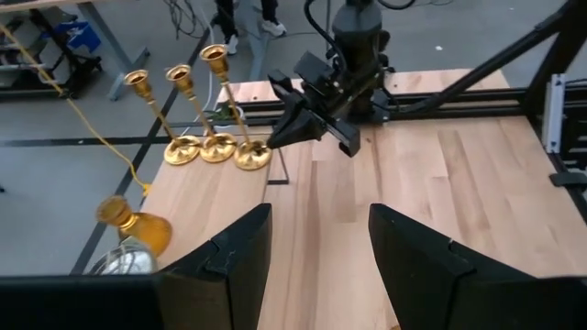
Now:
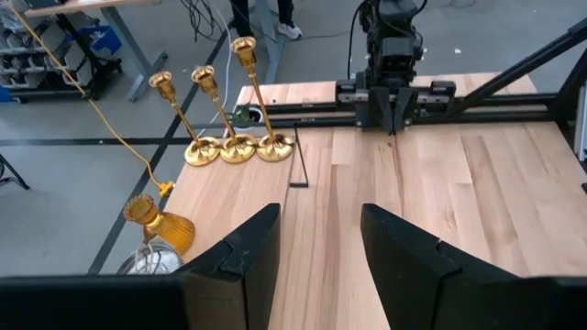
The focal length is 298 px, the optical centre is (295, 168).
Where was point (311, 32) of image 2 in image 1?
[296, 29]
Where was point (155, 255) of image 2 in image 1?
[128, 255]
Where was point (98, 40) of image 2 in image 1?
[76, 37]
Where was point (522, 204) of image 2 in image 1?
[494, 196]
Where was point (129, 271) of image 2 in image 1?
[102, 272]
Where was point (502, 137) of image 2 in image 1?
[476, 132]
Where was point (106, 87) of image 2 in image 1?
[86, 86]
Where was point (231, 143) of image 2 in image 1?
[211, 142]
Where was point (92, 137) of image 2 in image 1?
[71, 137]
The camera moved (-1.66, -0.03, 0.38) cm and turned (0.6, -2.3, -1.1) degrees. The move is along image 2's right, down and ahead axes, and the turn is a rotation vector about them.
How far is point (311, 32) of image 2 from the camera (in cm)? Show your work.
Same point in image 1: (296, 29)
Lens distortion: small
With the camera's turn undone = (296, 29) rotated by (-0.6, 2.3, 1.1) degrees = (311, 33)
Parallax in y = 33 - 32 = 1 px, too small to triangulate
Estimated depth ≈ 277.6 cm
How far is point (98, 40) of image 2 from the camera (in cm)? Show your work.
Same point in image 1: (76, 37)
Lens distortion: small
With the camera's turn undone = (76, 37) rotated by (-0.6, 2.3, 1.1) degrees = (97, 40)
Parallax in x = 97 - 98 = -1 px, too small to triangulate
Estimated depth ≈ 275.8 cm
